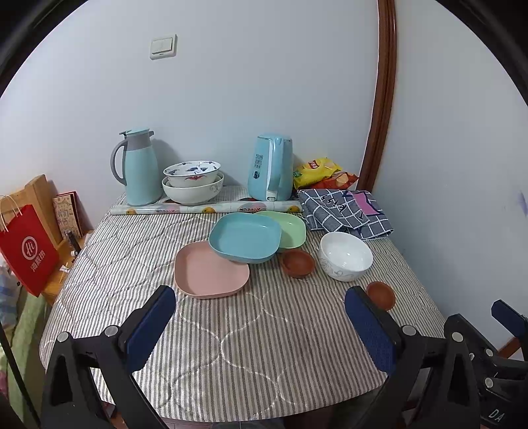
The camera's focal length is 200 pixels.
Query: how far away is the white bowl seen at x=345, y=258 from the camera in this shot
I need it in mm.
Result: 431 mm.
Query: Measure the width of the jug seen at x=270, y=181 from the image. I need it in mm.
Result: 131 mm.
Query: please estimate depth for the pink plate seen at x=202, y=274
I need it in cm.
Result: 38.8 cm.
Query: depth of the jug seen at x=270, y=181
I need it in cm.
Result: 53.6 cm.
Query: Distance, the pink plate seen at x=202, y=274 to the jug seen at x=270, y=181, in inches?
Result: 11.9 in.
